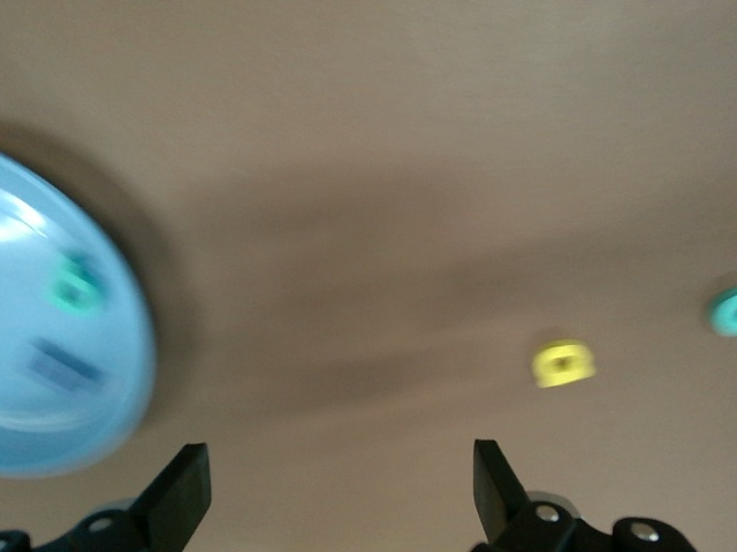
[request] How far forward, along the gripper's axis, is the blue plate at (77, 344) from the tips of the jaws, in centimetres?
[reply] Looks like 9.2 centimetres.
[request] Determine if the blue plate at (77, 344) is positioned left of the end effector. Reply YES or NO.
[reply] YES.
